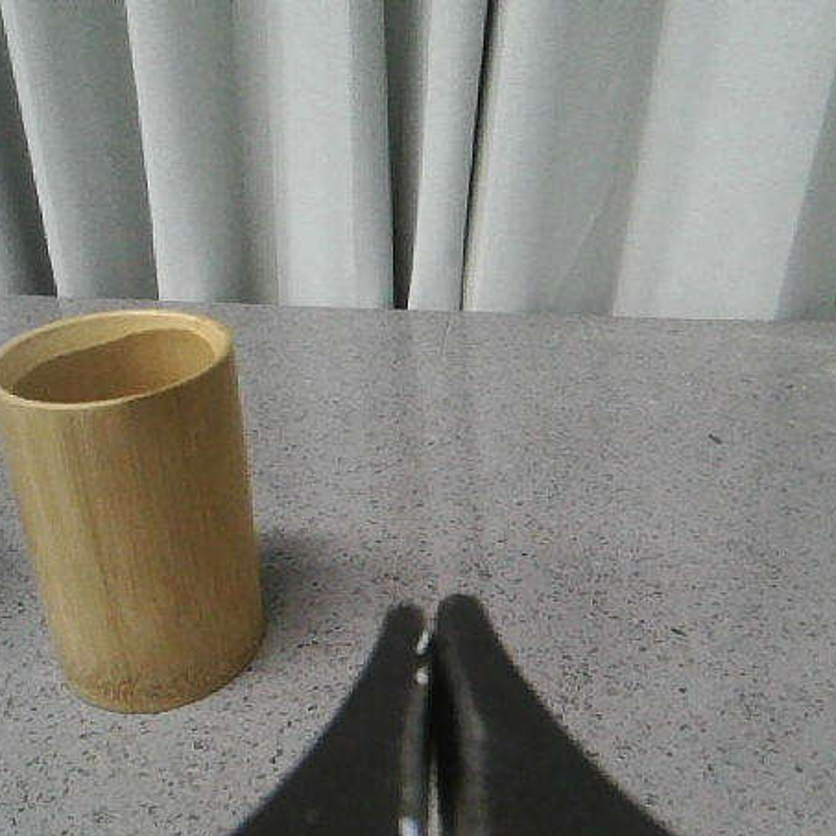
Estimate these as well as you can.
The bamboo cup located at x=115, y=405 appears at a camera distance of 277mm.
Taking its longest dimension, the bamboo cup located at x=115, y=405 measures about 148mm.
